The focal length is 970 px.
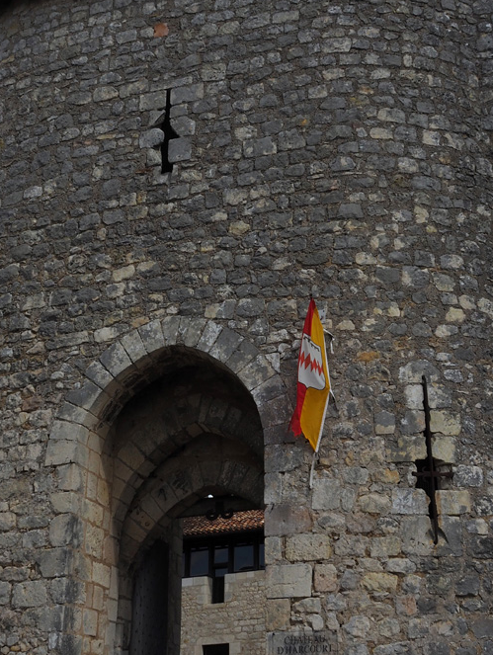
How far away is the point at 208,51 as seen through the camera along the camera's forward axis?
8045 mm

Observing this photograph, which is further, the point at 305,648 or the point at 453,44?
the point at 453,44

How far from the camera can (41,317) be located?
7.62 metres

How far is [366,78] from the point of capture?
7593mm

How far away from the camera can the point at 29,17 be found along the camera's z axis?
885cm

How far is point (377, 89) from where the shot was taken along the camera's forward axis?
7.56 meters

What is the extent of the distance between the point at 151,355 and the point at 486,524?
8.77 feet

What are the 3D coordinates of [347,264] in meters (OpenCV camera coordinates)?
(0.73, -0.46, 7.03)

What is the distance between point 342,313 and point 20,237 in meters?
2.86

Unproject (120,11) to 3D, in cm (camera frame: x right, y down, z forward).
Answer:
(-112, -279, 852)

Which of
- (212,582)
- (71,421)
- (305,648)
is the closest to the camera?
(305,648)

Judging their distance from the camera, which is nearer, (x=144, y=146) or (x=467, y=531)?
(x=467, y=531)

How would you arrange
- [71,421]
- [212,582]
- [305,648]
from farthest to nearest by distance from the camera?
[212,582], [71,421], [305,648]

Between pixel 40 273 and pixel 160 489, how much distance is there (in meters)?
2.07

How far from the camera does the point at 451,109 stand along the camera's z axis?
766cm

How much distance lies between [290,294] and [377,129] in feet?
4.89

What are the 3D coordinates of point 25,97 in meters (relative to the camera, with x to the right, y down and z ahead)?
(-1.96, -2.04, 8.51)

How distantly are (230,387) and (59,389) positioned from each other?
4.56 feet

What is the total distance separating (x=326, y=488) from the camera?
21.3 feet

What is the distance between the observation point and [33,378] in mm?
7447

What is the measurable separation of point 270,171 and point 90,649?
3.82 meters

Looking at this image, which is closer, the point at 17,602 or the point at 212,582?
the point at 17,602

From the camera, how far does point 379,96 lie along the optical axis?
7.55m
